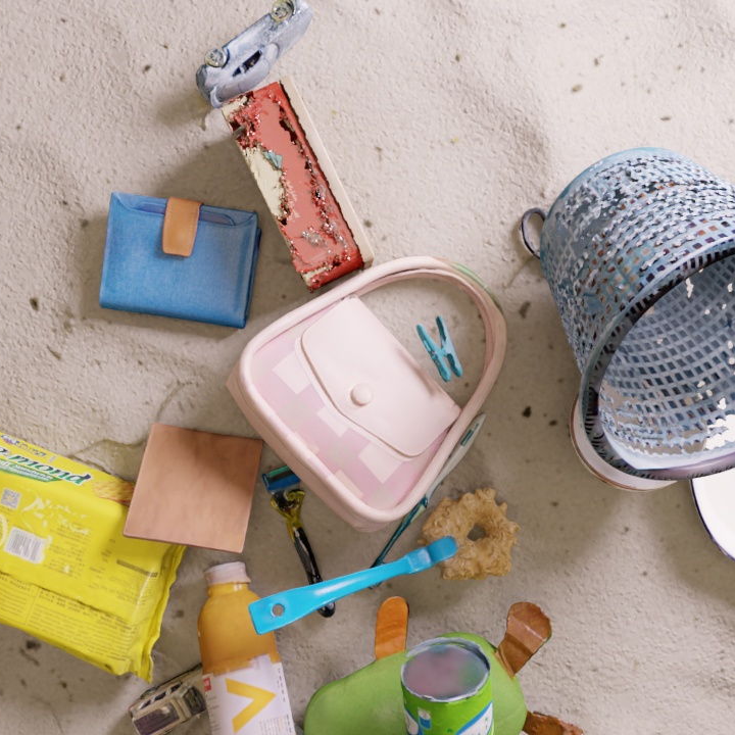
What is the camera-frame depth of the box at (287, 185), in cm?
79.4
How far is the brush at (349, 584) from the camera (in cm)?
77.4
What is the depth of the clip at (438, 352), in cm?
78.7
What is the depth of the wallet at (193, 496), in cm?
80.2
